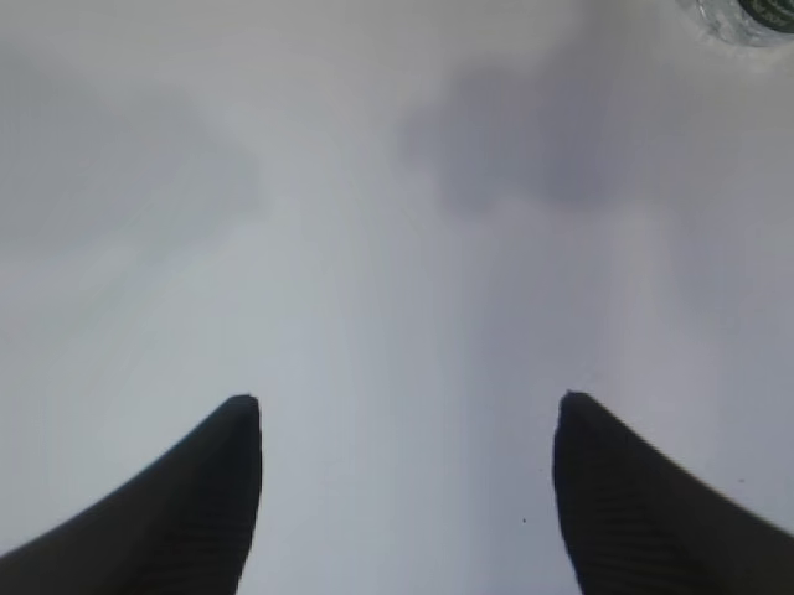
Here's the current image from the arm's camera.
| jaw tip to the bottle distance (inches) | 9.4 |
